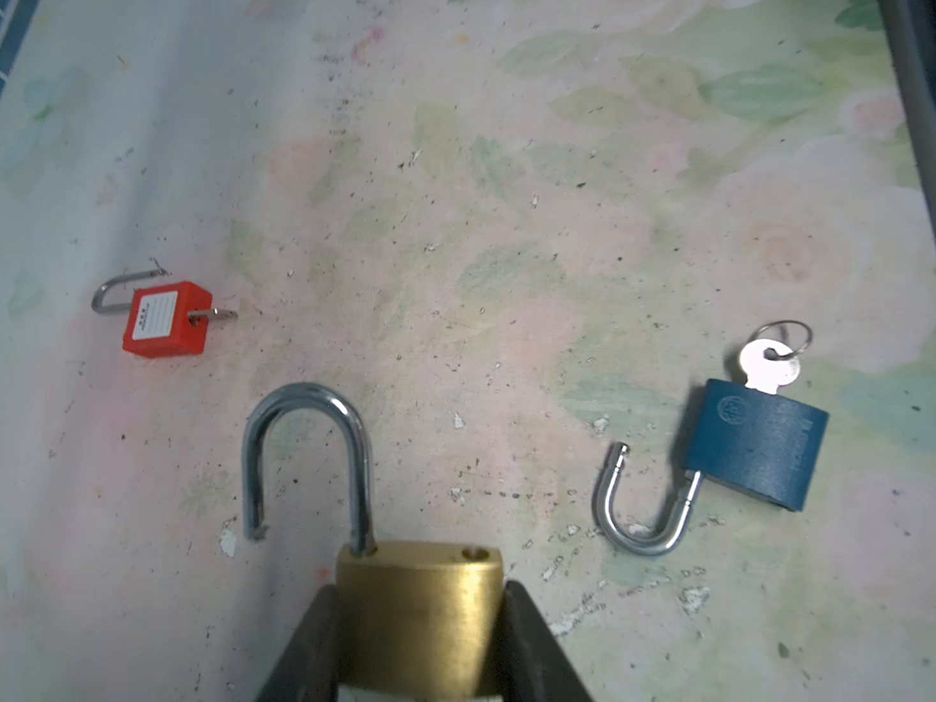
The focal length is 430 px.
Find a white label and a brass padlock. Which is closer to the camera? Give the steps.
White label: pixel (155, 319), depth ≈ 26.2 cm
Brass padlock: pixel (419, 591), depth ≈ 8.7 cm
Compare the depths: 8.7 < 26.2
Closer to the camera: brass padlock
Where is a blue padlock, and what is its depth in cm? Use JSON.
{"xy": [756, 441], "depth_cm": 15.5}
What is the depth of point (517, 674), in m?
0.075
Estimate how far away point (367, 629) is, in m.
0.089
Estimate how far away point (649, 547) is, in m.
0.162
